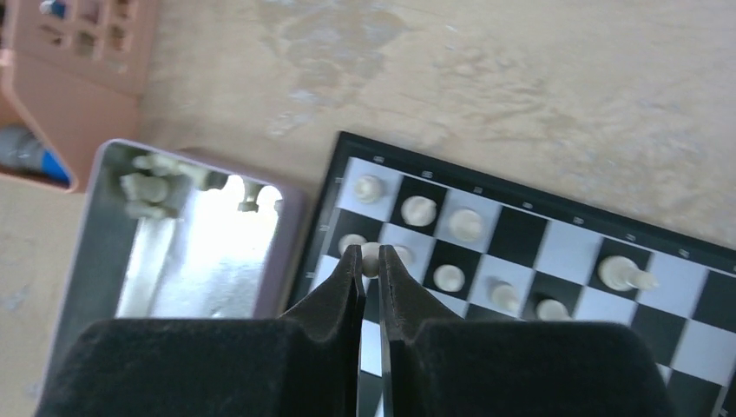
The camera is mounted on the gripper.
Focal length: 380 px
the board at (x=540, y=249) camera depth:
22.8 centimeters
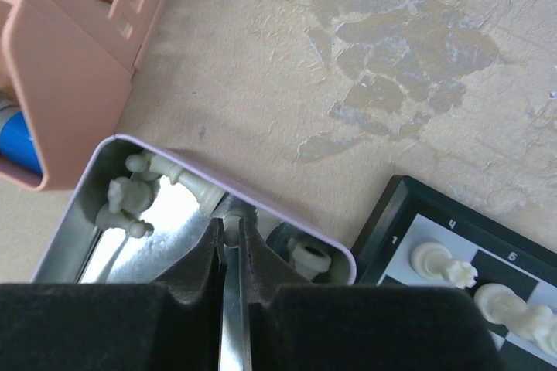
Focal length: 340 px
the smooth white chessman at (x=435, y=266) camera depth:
15.1 centimeters
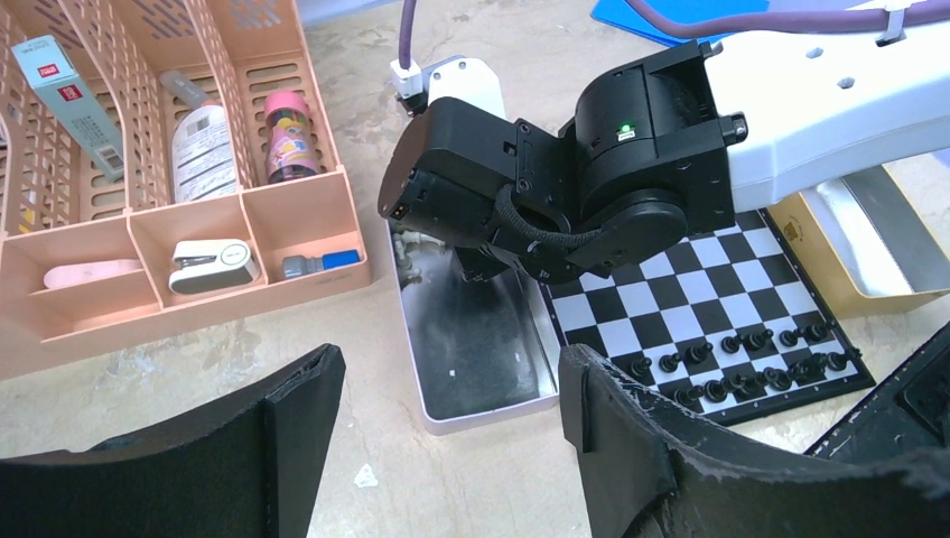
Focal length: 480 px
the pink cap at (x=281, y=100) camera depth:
48.5 centimeters
